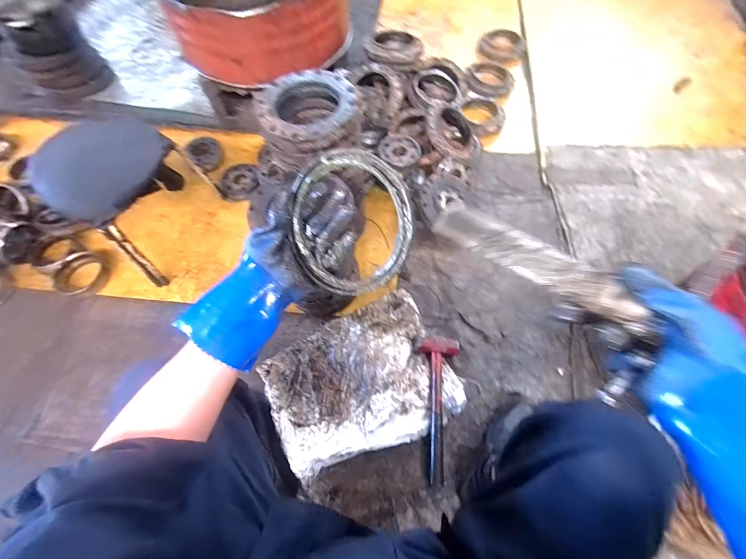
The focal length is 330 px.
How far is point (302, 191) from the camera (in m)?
0.365
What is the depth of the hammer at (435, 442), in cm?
77.5
